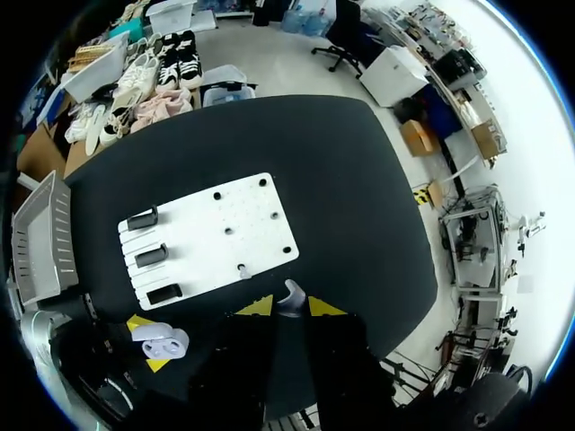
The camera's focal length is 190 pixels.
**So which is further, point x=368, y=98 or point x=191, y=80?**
It's point x=368, y=98.

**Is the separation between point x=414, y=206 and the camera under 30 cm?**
no

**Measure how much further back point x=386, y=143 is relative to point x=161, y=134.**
Depth difference is 17.4 cm.

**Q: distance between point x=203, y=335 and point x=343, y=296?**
~27.0 cm

